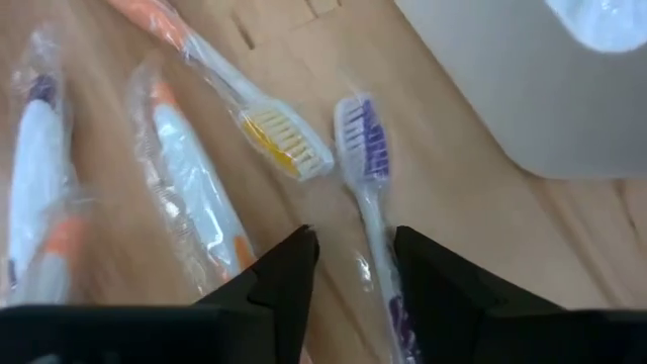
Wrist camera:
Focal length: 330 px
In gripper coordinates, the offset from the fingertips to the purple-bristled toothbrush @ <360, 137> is 0 centimetres to the right, 3 centimetres up and 0 centimetres back.
